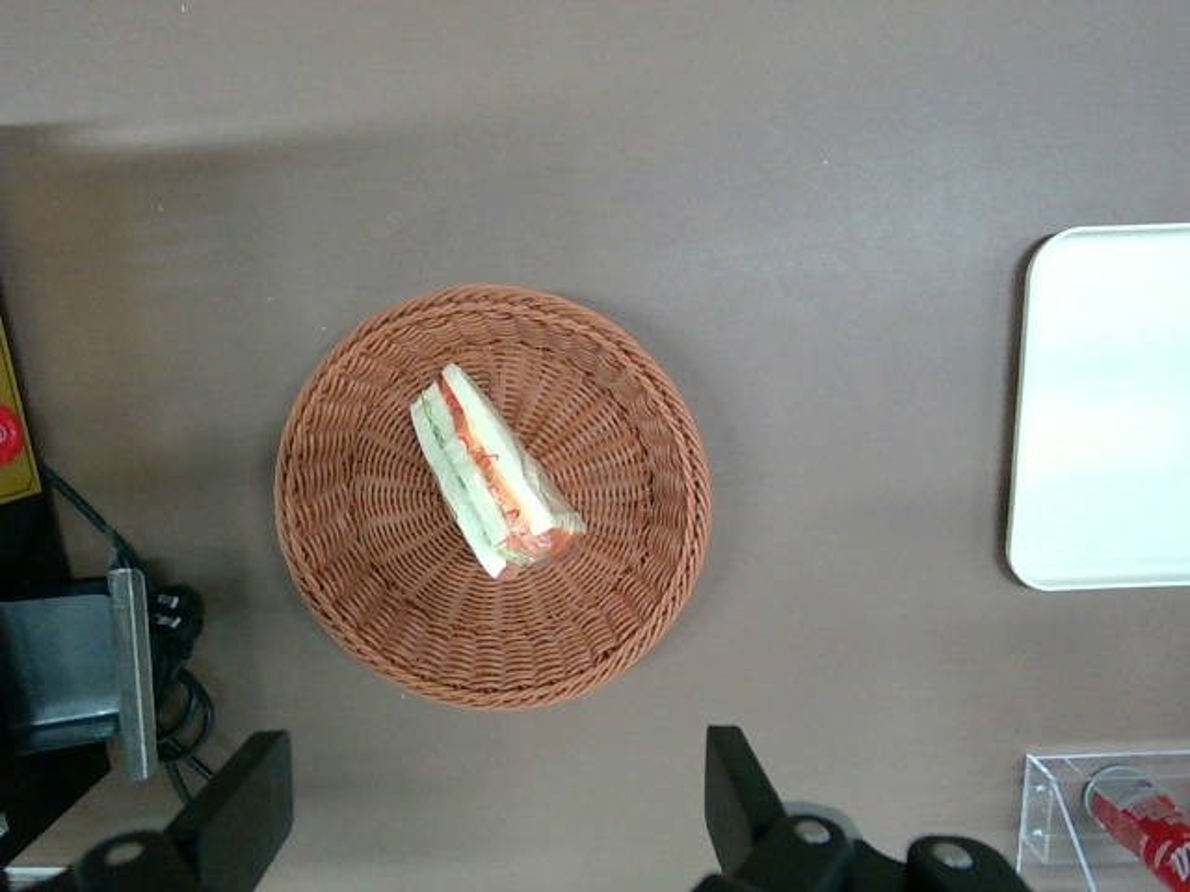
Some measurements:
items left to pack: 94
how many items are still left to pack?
there are 94 items left to pack.
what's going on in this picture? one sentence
a wrapped sandwich sits in a round wicker basket on a grey surface, with a white tray and a red can in a clear holder off to the right and gripper fingers at the bottom.
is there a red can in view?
yes, at the bottom right
Can you estimate how wide the object located at (354,558) actually is (mm)? Answer in a sentence.
The object located at (354,558) has a width of 289 millimeters.
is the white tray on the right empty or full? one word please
empty
